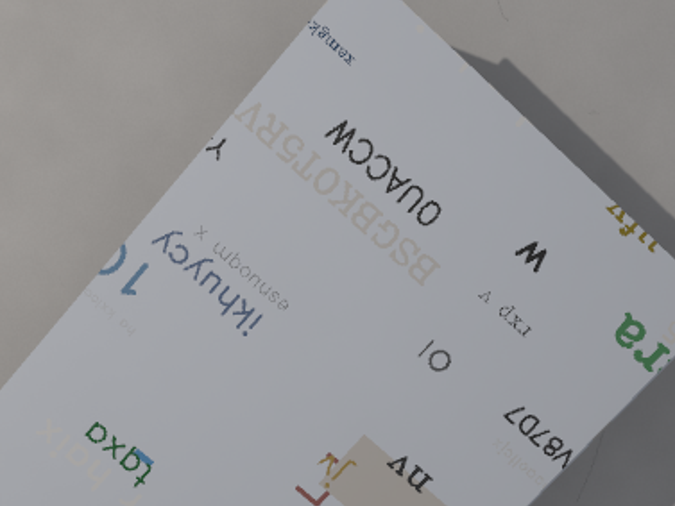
What is the distance between the camera and the book seen at (323, 369) in centimeters? Roughly is fine. Number only. Answer: 19
How far away does the surface at (308, 281) sit from the point where this was shot in centimeters? Roughly is fine. Number only. Answer: 19
What's the depth of the surface at (242, 186) in this frame in centimeters? Roughly is fine. Number only. Answer: 19
From where this photo was taken, how far away is the surface at (493, 387) in centimeters? Roughly is fine. Number only. Answer: 18
